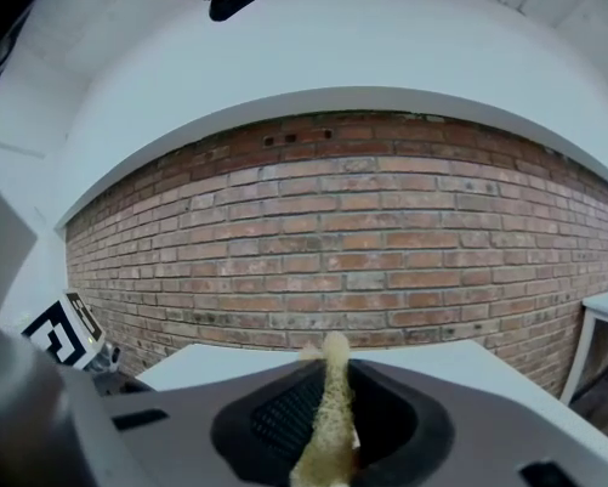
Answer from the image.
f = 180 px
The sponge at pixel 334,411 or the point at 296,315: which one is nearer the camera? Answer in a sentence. Between the sponge at pixel 334,411 and the point at 296,315, the one that comes first in depth is the sponge at pixel 334,411.
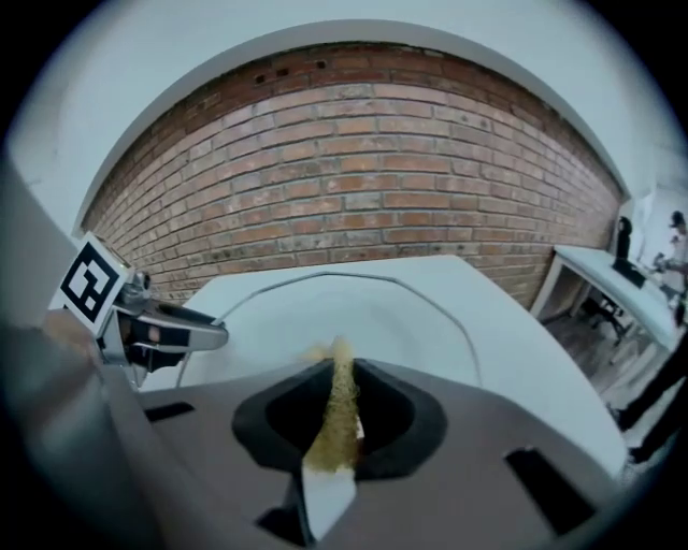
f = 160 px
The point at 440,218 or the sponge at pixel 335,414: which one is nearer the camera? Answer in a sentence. Between the point at 440,218 and the sponge at pixel 335,414, the one that comes first in depth is the sponge at pixel 335,414.
